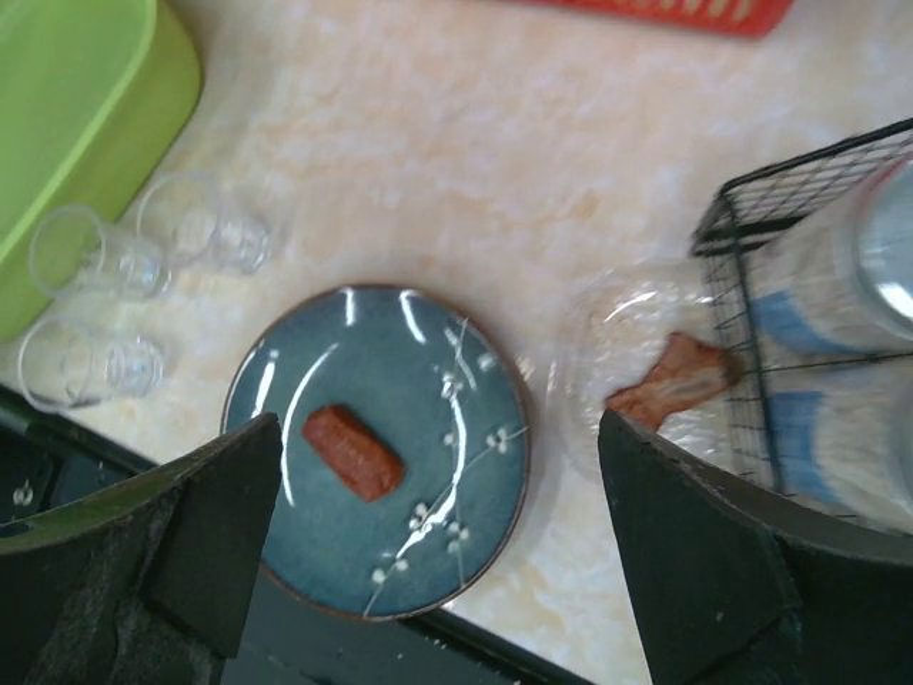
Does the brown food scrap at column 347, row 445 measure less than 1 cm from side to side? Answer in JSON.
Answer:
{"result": false}
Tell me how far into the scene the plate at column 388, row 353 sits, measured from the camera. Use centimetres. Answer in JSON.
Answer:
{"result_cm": 37.3}
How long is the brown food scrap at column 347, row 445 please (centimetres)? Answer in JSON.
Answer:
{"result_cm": 7.1}
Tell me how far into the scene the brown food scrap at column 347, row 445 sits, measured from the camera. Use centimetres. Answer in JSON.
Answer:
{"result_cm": 35.8}
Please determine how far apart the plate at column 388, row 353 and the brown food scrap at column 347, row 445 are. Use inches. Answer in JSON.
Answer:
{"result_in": 2.6}
